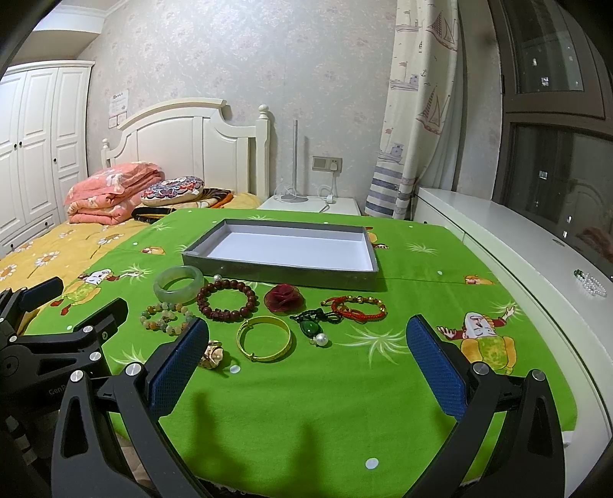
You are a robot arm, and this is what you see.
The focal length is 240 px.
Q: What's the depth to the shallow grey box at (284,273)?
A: 32 cm
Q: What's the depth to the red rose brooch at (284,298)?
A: 27 cm
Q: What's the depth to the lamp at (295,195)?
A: 138 cm
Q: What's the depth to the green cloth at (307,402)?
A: 17 cm
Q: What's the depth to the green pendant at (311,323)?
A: 26 cm
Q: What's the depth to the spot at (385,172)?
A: 103 cm
